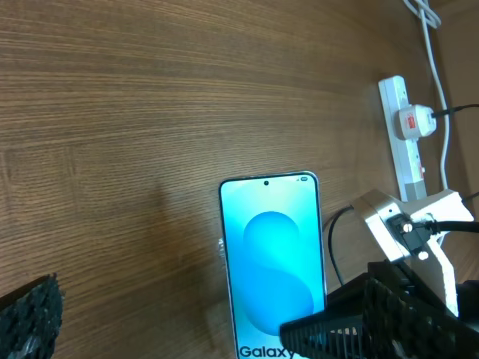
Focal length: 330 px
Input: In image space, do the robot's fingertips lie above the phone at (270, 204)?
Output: No.
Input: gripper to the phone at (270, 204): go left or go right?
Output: The phone at (270, 204) is positioned to the gripper's right.
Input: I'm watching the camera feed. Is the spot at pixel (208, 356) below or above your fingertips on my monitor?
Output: In the picture, the spot at pixel (208, 356) is below the fingertips.
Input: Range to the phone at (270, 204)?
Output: Along the camera's viewing axis, the phone at (270, 204) is 19.6 cm out.
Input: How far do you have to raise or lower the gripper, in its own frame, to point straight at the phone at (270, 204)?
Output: The up/down move of the end effector in its own frame that lines it up with the phone at (270, 204) is 2.7 cm down.
